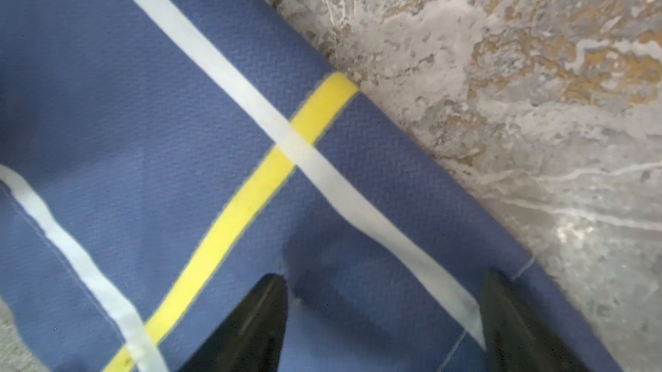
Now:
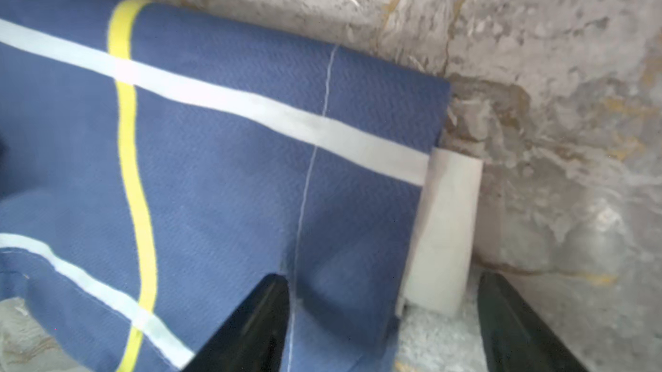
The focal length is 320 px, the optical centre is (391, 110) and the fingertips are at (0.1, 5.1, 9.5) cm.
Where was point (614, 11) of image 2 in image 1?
[436, 48]
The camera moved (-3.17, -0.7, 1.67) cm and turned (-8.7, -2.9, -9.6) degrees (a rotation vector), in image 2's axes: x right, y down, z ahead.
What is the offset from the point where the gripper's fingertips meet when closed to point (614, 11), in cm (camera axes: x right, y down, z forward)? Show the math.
In image 1: (436, 48)
Lens distortion: small
Corrected for the turn = (436, 48) rotated by (8.7, 2.9, 9.6) degrees = (469, 5)
Shift in x = 469 - 614 = -145 px
Pixels from centre = 469 - 391 = 78 px
Depth = (focal length × move right - pixels from centre × move ahead) / shift = (320 × (-3.17) - 78 × 1.67) / (-145) = (-1014.4 - 130.26) / (-145) = -1144.66 / (-145) = 7.9 cm
Right of the camera = (x - centre x) × depth / focal length = (614 - 391) × 7.9 / 320 = 5.5 cm
Down from the camera = (y - centre y) × depth / focal length = (11 - 110) × 7.9 / 320 = -2.4 cm
From the fingertips = (right, down, depth) - fingertips = (5.5, -2.4, 7.9) - (0.1, 5.1, 9.5) = (5.4, -7.5, -1.6) cm
Between the fingers? no
